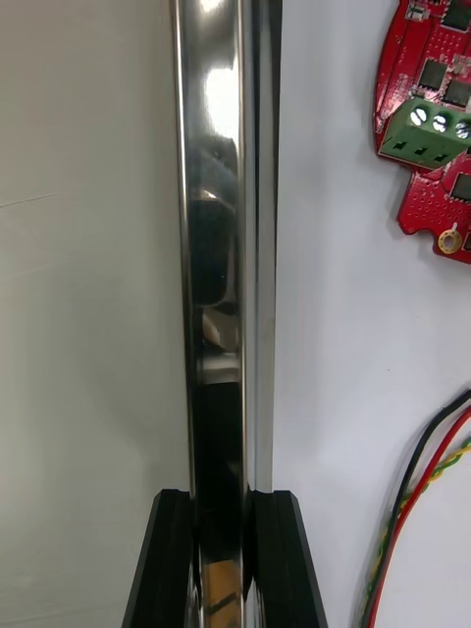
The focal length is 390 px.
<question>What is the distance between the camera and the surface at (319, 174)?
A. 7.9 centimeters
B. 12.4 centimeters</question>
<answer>B. 12.4 centimeters</answer>
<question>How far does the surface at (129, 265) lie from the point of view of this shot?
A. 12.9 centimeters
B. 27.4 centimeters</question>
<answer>A. 12.9 centimeters</answer>
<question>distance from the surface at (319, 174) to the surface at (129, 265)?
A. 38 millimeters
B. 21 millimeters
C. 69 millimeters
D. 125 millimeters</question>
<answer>C. 69 millimeters</answer>
